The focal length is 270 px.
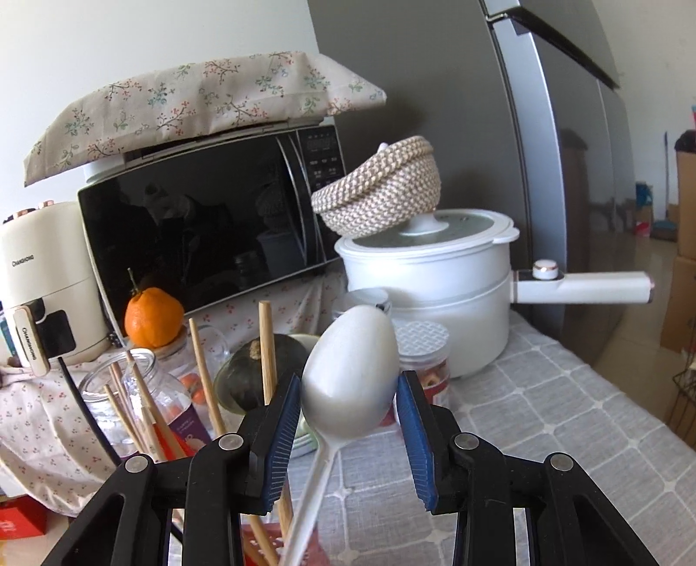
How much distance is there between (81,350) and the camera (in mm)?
412

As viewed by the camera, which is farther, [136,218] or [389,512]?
[136,218]

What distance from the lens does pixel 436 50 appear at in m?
0.47

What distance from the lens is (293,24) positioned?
0.73m

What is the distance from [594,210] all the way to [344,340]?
678 millimetres

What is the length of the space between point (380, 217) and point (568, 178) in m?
0.34

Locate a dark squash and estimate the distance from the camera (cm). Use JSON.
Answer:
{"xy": [248, 375], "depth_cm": 31.4}

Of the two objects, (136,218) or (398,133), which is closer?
(136,218)

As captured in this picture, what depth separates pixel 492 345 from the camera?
1.232 ft

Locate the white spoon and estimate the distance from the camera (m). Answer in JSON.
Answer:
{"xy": [348, 383], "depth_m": 0.114}

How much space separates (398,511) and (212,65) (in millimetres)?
625

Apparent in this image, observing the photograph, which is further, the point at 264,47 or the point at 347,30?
the point at 264,47

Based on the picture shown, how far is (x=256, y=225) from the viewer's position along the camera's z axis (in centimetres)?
50.1

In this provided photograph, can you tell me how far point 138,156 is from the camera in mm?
369

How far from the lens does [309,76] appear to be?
17.92 inches

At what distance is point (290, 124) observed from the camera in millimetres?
484

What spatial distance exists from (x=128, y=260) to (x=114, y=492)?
457mm

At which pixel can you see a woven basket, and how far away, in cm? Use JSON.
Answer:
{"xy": [383, 192], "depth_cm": 34.8}

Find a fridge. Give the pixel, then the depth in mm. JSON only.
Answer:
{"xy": [566, 174], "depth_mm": 397}

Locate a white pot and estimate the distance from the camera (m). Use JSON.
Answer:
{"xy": [426, 296], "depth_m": 0.333}

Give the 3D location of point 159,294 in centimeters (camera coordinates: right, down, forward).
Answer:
(-23.1, 0.2, 34.1)

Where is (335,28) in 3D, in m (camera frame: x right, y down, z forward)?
(-0.038, -0.736, 0.662)

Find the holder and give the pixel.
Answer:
[273, 537]
